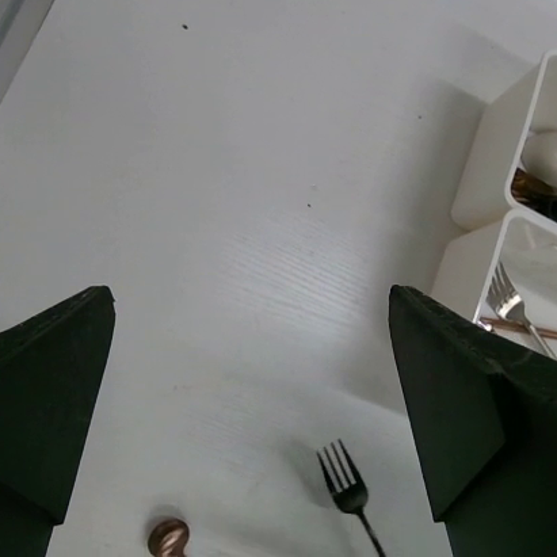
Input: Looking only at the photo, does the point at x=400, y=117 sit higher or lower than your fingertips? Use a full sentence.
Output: In the photo, the point at x=400, y=117 appears higher than the fingertips.
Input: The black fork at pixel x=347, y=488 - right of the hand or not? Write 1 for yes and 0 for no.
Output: 1
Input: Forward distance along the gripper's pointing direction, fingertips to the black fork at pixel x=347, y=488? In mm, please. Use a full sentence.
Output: In the pointing direction, the distance still to close between the jaws and the black fork at pixel x=347, y=488 is 24 millimeters.
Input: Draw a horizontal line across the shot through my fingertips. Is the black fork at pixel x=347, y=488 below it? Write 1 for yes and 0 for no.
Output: 1.
